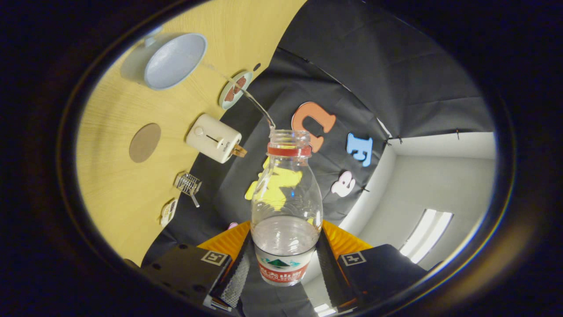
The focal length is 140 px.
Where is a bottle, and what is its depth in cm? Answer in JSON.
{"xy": [286, 223], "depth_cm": 9.3}
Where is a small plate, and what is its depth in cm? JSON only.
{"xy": [237, 77], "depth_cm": 37.5}
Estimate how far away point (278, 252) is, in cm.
9.2
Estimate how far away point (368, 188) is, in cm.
145.0
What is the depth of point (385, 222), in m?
1.480
